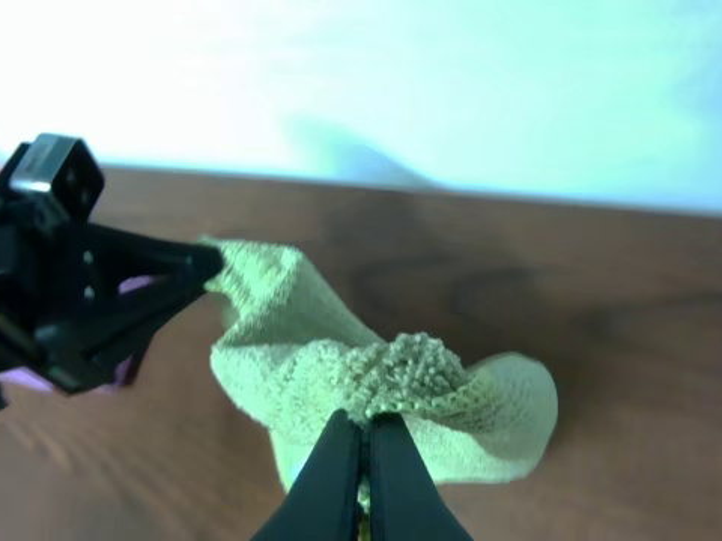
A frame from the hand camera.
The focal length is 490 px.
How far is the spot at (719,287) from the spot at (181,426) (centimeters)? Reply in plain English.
Around 43.6 centimetres, point to point.
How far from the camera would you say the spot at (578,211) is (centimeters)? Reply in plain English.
Roughly 40.3 centimetres from the viewpoint.
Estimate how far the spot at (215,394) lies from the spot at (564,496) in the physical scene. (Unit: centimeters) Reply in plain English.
Roughly 28.9 centimetres.
